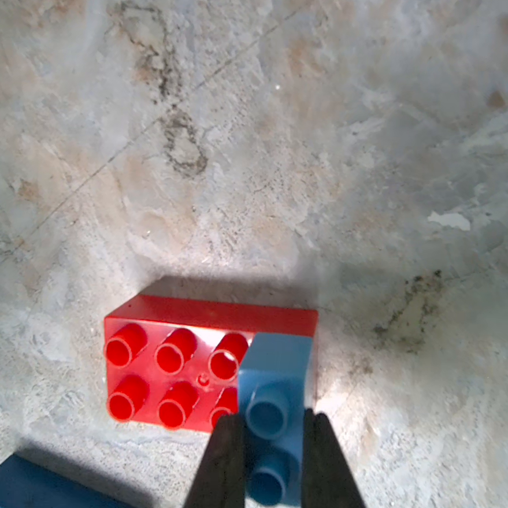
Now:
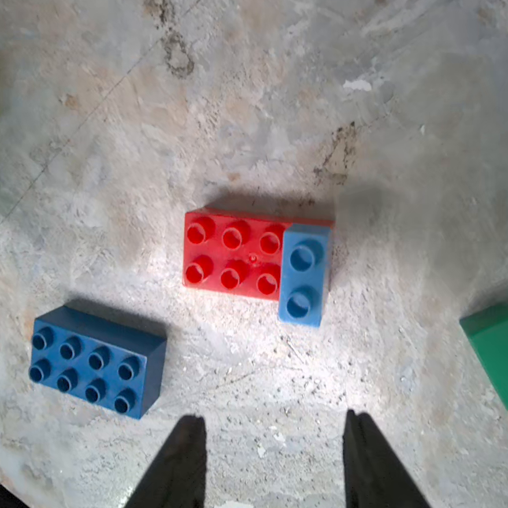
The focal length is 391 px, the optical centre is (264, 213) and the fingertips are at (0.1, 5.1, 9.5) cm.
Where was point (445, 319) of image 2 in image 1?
out of view
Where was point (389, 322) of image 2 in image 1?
out of view
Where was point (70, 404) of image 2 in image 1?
out of view
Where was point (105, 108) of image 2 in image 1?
[76, 205]
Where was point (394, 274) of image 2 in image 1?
[480, 481]
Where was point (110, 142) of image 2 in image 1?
[82, 252]
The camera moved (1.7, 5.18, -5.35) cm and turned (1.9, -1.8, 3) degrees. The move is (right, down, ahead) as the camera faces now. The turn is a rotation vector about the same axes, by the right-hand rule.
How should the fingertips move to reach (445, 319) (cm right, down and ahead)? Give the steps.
In image 1: out of view, so can't triangulate
Estimated depth ≈ 16.5 cm
Right of the camera ≈ 7.6 cm
Down from the camera ≈ 4.2 cm
From the fingertips = (right, down, depth) − fingertips = (7.6, 4.2, 16.5) − (0.1, 5.1, 9.5) = (7.5, -0.9, 7.0) cm
Between the fingers? no
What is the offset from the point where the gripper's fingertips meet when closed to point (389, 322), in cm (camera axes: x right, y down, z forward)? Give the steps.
In image 1: out of view, so can't triangulate
Estimated depth ≈ 17.0 cm
Right of the camera ≈ 5.4 cm
Down from the camera ≈ 4.4 cm
From the fingertips = (right, down, depth) − fingertips = (5.4, 4.4, 17.0) − (0.1, 5.1, 9.5) = (5.3, -0.7, 7.5) cm
Between the fingers? no
